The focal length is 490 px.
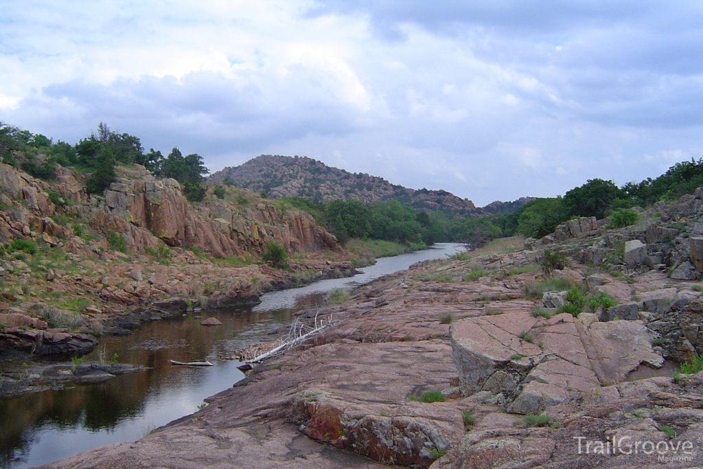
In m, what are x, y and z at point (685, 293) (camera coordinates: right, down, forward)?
(6.37, 1.13, 9.35)

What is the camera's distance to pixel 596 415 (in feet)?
18.8

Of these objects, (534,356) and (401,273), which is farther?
(401,273)

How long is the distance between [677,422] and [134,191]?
38083mm

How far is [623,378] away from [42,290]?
24.8 meters

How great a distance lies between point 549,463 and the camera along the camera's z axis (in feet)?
16.5

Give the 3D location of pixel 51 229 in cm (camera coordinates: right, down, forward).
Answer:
(-1772, -32, 2891)

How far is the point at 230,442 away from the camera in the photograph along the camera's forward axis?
8.41m

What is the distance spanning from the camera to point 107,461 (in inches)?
299

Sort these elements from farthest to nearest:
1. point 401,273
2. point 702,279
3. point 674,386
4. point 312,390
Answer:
point 401,273
point 702,279
point 312,390
point 674,386

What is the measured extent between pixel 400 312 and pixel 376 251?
175 feet

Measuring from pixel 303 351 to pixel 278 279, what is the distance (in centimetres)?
2562

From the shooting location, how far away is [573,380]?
760cm

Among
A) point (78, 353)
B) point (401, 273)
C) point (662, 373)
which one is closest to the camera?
point (662, 373)

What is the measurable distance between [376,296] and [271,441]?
19.4 m

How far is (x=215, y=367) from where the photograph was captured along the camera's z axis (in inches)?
705

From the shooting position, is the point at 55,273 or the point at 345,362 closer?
the point at 345,362

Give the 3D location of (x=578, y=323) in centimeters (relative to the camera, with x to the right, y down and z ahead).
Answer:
(450, 177, 971)

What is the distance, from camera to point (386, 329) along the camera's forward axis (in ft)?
51.5

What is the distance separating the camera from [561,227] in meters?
31.0

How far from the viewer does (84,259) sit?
28.3 meters

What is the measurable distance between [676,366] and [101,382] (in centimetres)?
1630

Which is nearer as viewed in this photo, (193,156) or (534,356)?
(534,356)
